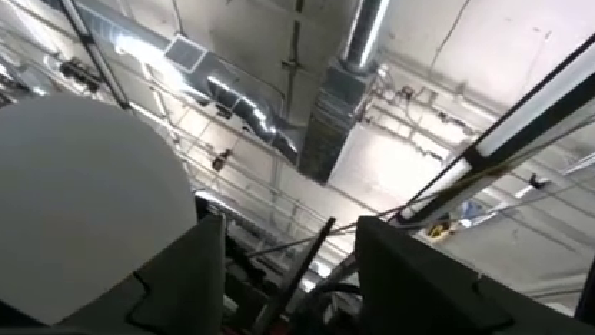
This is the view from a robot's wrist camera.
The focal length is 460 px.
The camera depth at the surface at <159, 204> is thirty-five centimetres.
The image puts the surface at <336, 152> at a depth of three hundred twenty centimetres.
The camera is separated from the surface at <588, 251> by three hundred twenty-one centimetres.
